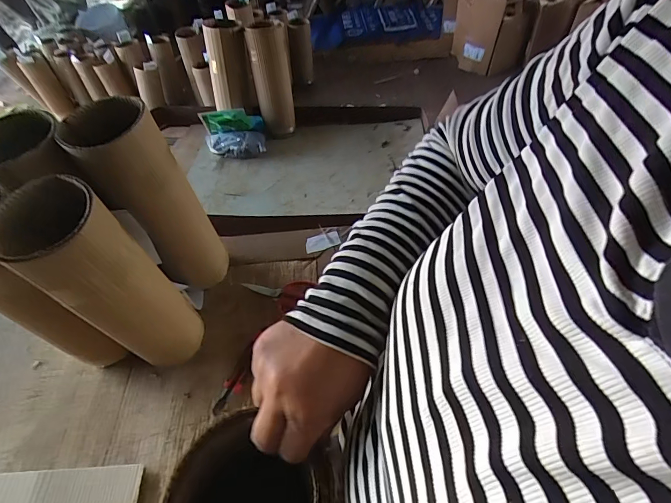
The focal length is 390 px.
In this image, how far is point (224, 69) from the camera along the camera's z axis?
4.569ft

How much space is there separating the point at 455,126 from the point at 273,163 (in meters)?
1.26

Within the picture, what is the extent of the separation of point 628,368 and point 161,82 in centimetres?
268.2

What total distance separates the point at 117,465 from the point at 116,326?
0.855 feet

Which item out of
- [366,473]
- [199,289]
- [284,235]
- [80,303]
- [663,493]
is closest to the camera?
[663,493]

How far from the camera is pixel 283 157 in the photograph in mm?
1528

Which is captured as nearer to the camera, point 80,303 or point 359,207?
point 80,303

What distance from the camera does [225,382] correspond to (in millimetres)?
727

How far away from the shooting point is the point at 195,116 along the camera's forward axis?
1569 millimetres

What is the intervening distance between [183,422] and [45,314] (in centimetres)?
29.3

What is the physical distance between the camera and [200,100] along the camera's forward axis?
226.5 cm

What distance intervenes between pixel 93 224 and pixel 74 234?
1.03 inches

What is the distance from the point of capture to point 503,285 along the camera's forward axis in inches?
7.67

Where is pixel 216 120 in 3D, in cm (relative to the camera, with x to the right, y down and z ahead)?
(-44.6, -49.1, 146.8)

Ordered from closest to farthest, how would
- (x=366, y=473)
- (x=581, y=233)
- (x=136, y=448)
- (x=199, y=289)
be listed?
1. (x=581, y=233)
2. (x=366, y=473)
3. (x=136, y=448)
4. (x=199, y=289)

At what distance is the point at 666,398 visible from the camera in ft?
0.38

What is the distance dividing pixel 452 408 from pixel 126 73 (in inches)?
108.70

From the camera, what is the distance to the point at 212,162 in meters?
1.54

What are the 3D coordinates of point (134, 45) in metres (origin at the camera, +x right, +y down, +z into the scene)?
(-1.236, -1.266, 2.415)

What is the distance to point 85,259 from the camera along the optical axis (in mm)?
535

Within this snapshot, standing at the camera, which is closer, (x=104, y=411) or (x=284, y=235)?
(x=104, y=411)

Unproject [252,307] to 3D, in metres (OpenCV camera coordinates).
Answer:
(-0.173, 0.117, 0.816)

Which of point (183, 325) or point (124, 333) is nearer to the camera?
point (124, 333)
